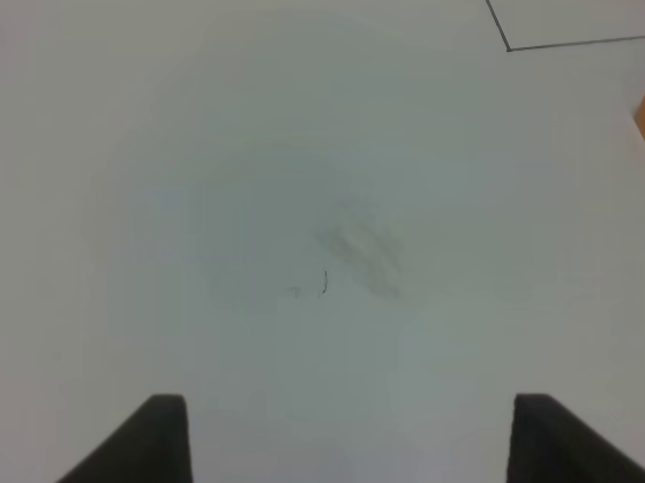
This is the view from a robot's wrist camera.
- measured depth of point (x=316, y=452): 0.331 meters
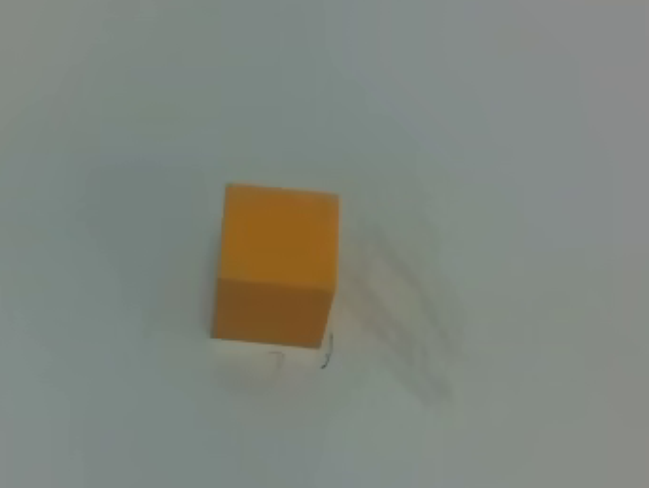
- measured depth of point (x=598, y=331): 0.402 meters
